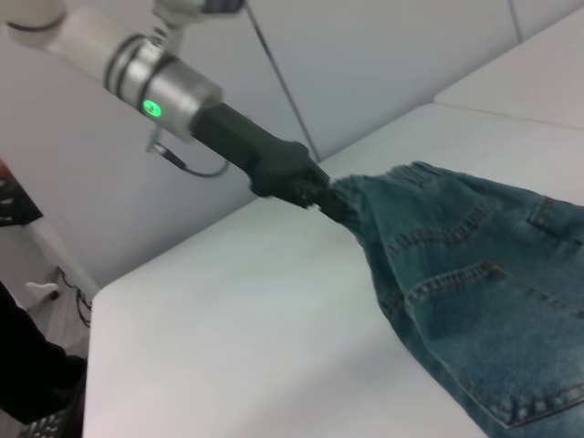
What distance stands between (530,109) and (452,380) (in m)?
0.430

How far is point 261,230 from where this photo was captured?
74.0 centimetres

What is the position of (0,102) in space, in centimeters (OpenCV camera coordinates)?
(-37.0, -14.7, 69.5)

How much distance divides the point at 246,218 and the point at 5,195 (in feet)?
3.465

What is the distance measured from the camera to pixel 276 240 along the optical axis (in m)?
0.692

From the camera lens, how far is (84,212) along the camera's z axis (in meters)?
0.786

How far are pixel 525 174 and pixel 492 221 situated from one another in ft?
0.417

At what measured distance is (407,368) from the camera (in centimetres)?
40.7

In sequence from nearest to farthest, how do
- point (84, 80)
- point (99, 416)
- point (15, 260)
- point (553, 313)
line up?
point (553, 313) < point (99, 416) < point (84, 80) < point (15, 260)

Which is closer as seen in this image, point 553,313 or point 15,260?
point 553,313

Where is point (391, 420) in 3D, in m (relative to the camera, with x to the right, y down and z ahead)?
(0.063, 0.134, 0.374)

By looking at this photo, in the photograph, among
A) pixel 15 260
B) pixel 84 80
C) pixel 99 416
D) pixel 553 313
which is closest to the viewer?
pixel 553 313

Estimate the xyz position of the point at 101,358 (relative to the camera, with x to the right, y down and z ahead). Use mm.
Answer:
(-224, 158, 637)

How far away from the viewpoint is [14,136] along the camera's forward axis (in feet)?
2.350

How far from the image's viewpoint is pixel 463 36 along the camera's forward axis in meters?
0.881

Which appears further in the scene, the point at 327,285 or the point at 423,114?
the point at 423,114

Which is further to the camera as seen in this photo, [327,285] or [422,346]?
[327,285]

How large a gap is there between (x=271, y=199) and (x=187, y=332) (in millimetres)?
281

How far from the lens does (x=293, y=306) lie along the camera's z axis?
0.547 metres

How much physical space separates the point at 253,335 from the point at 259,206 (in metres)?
0.314

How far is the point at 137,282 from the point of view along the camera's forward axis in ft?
2.569

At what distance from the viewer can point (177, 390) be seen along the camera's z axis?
1.690 ft

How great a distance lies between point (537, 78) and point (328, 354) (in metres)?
0.519
